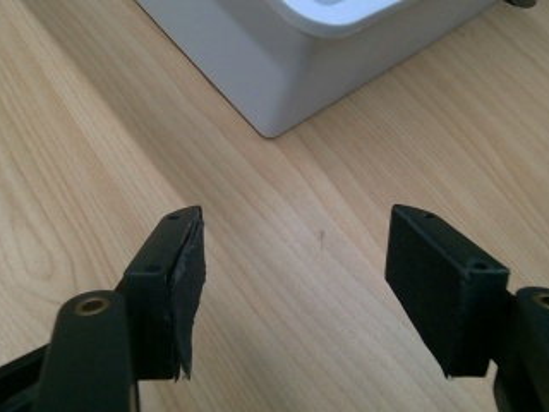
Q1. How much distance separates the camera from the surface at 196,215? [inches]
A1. Around 3.8 in.

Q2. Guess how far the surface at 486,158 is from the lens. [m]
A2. Somewhere near 0.225 m.

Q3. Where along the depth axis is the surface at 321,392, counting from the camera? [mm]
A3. Approximately 149 mm.

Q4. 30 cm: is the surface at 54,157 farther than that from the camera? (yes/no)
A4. no

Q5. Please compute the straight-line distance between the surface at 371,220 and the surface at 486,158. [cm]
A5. That's roughly 9.4 cm.

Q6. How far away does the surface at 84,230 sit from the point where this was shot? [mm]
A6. 152 mm or so.

